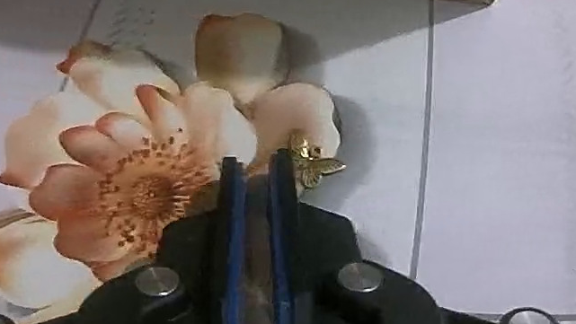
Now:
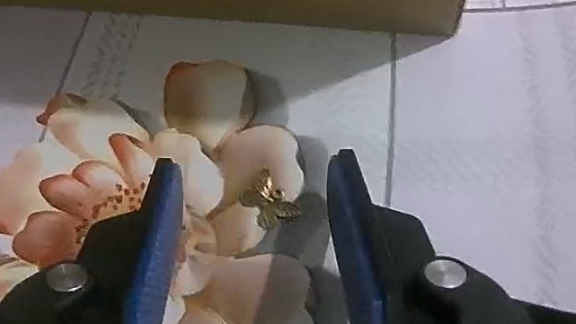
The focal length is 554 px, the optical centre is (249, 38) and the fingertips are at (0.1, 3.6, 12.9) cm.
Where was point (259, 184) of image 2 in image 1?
[295, 143]
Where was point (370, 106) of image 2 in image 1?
[407, 71]
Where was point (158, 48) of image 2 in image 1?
out of view
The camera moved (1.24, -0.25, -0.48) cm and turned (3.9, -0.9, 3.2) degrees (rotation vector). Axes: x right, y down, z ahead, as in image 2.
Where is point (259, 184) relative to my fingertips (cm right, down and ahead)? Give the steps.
Match in image 1: (295, 143)
Lens distortion: small
Corrected for the turn = (295, 143) rotated by (-3.9, 0.9, -3.2) degrees = (312, 180)
Disparity in x = 312 - 259 = 53 px
Pixels from centre = 312 - 249 = 63 px
Depth = (focal length * move right - pixels from centre * move ahead) / disparity = (554 * 1.24 - 63 * (-0.48)) / 53 = (686.96 - (-30.24)) / 53 = 717.2 / 53 = 13.5 cm
Right of the camera = (x - centre x) * depth / focal length = (259 - 249) * 13.5 / 554 = 0.2 cm
Down from the camera = (y - centre y) * depth / focal length = (184 - 38) * 13.5 / 554 = 3.6 cm
Offset = (right, down, depth) - fingertips = (0.2, 3.6, 13.5) - (0.1, 3.6, 12.9) = (0.1, 0.0, 0.6) cm
Between the fingers? maybe
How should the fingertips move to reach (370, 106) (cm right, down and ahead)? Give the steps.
Match in image 1: (407, 71)
Lens distortion: small
Corrected for the turn = (407, 71) rotated by (-3.9, 0.9, -3.2) degrees = (420, 100)
Disparity in x = 420 - 370 = 50 px
Pixels from centre = 420 - 249 = 171 px
Depth = (focal length * move right - pixels from centre * move ahead) / disparity = (554 * 1.24 - 171 * (-0.48)) / 50 = (686.96 - (-82.08)) / 50 = 769.04 / 50 = 15.4 cm
Right of the camera = (x - centre x) * depth / focal length = (370 - 249) * 15.4 / 554 = 3.4 cm
Down from the camera = (y - centre y) * depth / focal length = (106 - 38) * 15.4 / 554 = 1.9 cm
Offset = (right, down, depth) - fingertips = (3.4, 1.9, 15.4) - (0.1, 3.6, 12.9) = (3.3, -1.7, 2.5) cm
Between the fingers? no
